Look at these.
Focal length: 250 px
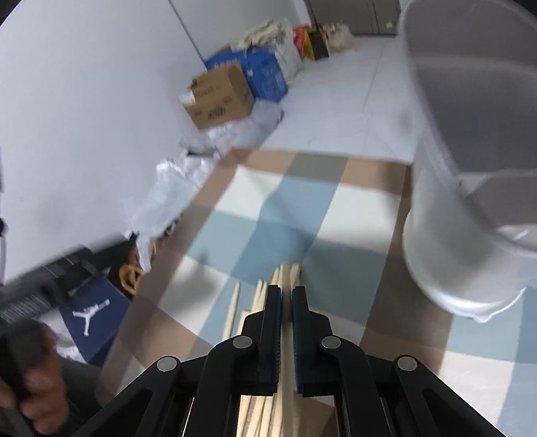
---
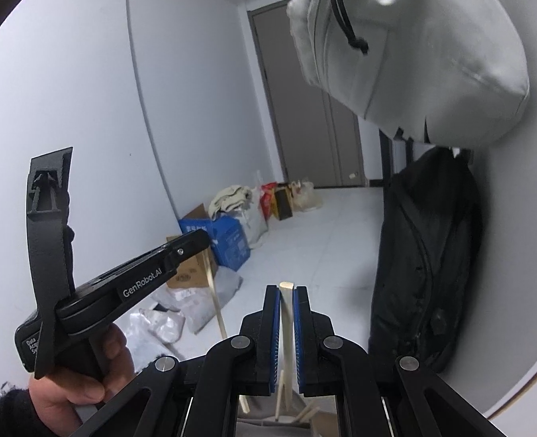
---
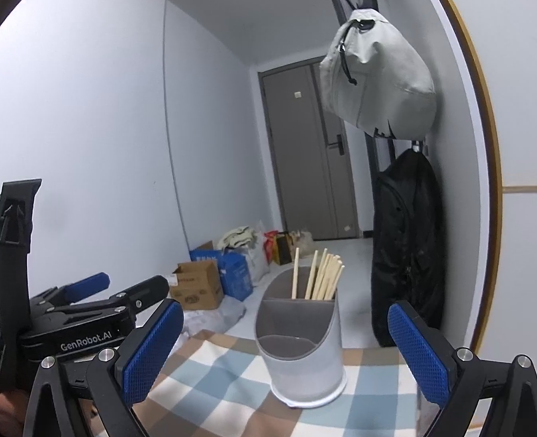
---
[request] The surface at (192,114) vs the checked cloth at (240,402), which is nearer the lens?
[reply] The checked cloth at (240,402) is nearer the lens.
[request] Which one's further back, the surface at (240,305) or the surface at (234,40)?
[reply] The surface at (234,40) is the farther one.
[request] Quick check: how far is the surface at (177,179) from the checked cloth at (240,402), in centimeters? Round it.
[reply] Approximately 139 cm.
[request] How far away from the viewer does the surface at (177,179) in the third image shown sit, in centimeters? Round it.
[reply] The depth is 147 cm.
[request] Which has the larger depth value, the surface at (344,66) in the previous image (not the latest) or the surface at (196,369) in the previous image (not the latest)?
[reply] The surface at (344,66) in the previous image (not the latest) is more distant.
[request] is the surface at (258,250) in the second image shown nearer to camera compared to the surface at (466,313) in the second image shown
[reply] No.
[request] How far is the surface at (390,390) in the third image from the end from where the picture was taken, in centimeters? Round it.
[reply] 5 cm, roughly.
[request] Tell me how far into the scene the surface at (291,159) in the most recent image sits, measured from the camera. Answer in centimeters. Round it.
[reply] Somewhere near 261 cm.
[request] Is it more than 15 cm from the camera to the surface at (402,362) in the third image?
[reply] Yes.
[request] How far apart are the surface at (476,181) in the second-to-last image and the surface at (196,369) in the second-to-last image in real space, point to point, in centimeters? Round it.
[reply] Straight line: 37 cm.
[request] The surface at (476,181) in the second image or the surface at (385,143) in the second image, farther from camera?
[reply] The surface at (385,143) in the second image, by depth.
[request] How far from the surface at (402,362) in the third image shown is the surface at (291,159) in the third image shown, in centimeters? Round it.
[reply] Close to 248 cm.
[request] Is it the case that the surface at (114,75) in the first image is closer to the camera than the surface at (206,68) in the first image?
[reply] Yes.
